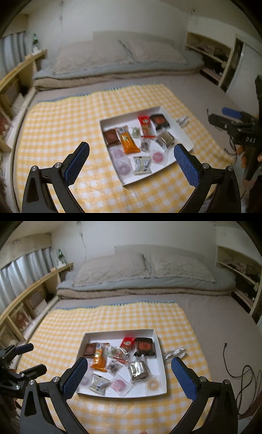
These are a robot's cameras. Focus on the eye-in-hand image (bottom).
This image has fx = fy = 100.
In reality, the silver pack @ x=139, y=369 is 2.3 inches wide.
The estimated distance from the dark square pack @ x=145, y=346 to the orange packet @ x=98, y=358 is 7.5 inches.
